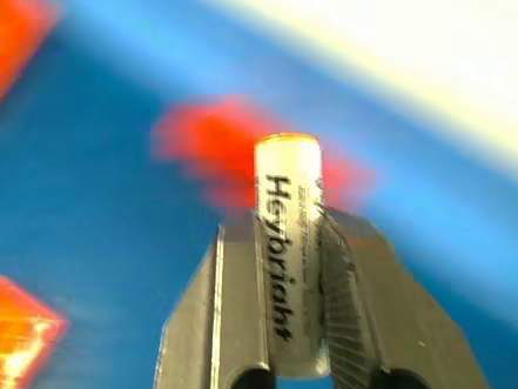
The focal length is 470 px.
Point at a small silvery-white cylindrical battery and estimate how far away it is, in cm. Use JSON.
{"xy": [287, 158], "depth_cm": 9.2}
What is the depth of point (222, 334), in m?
0.062
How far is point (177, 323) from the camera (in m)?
0.066
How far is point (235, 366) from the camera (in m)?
0.059
